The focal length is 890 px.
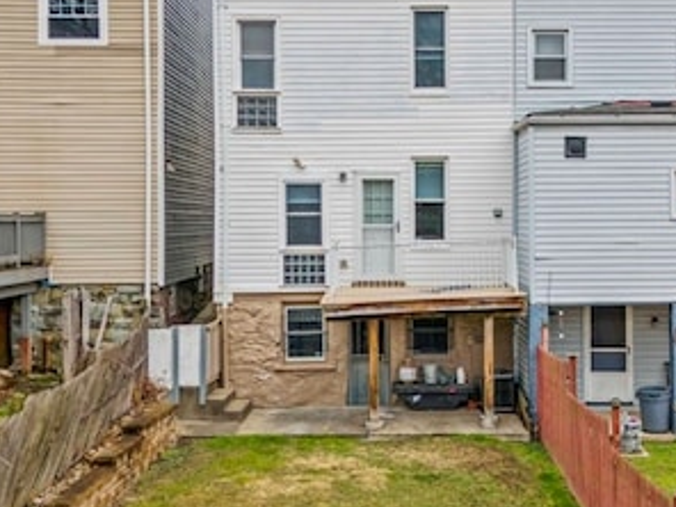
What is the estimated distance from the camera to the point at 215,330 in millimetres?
17186

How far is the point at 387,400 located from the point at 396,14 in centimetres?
744

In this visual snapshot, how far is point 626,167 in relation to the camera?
15353mm

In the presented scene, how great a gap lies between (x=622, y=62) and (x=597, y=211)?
3834 millimetres

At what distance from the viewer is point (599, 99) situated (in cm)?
1753

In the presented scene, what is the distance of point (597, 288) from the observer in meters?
15.4

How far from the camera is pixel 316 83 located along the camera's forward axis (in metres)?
17.2

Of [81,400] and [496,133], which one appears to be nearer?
[81,400]

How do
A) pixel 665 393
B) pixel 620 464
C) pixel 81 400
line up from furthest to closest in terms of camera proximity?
1. pixel 665 393
2. pixel 81 400
3. pixel 620 464

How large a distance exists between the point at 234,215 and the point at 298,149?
1785mm

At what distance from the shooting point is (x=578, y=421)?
10.7 m

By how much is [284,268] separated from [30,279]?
4.70 meters

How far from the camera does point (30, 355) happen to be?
16.9 metres

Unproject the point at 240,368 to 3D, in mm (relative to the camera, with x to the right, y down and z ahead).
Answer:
(-1888, 2225, 17228)

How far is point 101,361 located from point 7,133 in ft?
22.2

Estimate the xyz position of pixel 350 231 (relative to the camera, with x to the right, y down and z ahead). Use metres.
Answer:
(0.24, -0.43, 17.25)

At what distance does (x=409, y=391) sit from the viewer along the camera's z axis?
1658 centimetres

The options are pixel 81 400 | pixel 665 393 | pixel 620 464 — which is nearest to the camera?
pixel 620 464

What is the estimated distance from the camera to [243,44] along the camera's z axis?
1714 centimetres

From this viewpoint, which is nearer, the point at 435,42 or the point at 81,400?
the point at 81,400

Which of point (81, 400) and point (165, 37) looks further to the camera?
point (165, 37)

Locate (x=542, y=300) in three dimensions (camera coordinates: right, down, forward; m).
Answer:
(3.52, 0.80, 15.42)

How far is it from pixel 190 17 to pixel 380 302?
30.6 ft
